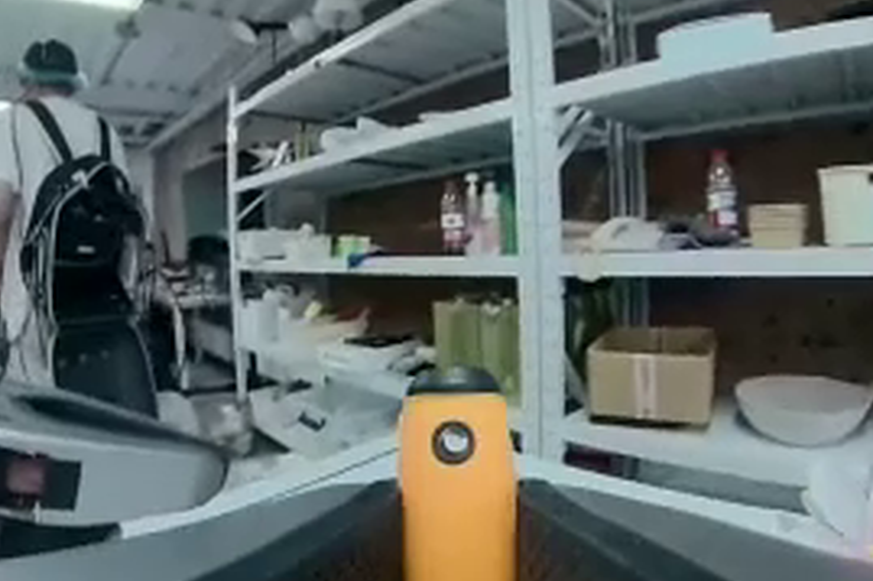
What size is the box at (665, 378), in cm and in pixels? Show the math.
Real size ≈ 27.4 cm
Endpoints: (589, 378), (712, 378)
Apparent size = 712 − 589 = 123 px
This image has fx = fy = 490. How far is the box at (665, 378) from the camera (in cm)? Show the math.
Depth = focal length × real size / apparent size = 490 × 27.4 / 123 = 109.2 cm
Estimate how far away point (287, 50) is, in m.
3.240
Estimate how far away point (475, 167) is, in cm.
210.3
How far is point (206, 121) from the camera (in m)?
4.495
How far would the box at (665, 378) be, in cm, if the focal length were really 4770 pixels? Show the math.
Depth = focal length × real size / apparent size = 4770 × 27.4 / 123 = 1062.6 cm
